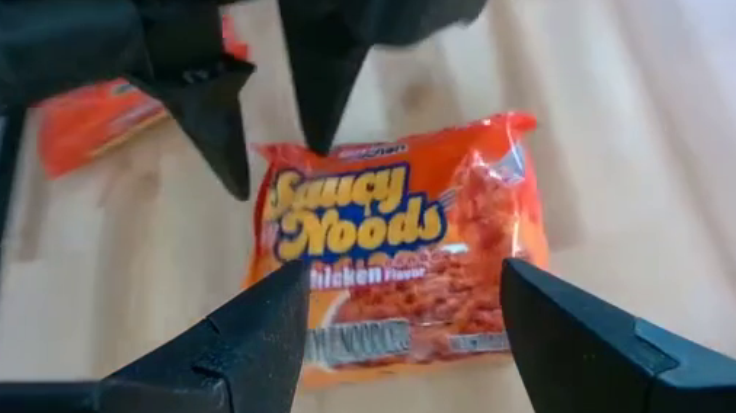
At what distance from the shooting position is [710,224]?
0.702ft

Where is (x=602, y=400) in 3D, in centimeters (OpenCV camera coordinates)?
(3.4, 2.8, 6.8)

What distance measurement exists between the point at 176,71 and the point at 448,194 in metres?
0.12

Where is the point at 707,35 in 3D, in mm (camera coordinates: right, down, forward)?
(181, -91, 247)

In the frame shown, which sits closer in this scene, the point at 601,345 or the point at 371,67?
the point at 601,345

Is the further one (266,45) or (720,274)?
(266,45)

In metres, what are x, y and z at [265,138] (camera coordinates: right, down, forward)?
(-0.059, -0.039, 0.273)

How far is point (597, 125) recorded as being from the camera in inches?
9.47

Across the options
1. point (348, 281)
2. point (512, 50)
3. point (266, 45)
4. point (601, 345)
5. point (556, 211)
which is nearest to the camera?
point (601, 345)

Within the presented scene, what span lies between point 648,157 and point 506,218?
97 millimetres

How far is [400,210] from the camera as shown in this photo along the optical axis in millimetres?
204

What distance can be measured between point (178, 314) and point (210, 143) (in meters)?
0.11

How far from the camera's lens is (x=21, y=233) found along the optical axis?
0.915 ft

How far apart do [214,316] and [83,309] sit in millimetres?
223

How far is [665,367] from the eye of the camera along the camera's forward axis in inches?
2.36

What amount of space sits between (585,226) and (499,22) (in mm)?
129

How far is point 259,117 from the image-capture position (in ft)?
0.92

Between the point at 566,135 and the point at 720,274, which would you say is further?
the point at 566,135

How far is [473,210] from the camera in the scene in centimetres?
19.3

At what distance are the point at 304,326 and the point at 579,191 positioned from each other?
17.9 cm

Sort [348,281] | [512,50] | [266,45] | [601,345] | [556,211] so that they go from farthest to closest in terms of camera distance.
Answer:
[266,45] → [512,50] → [556,211] → [348,281] → [601,345]

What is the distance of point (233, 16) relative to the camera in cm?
31.1

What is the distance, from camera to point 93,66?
0.10m
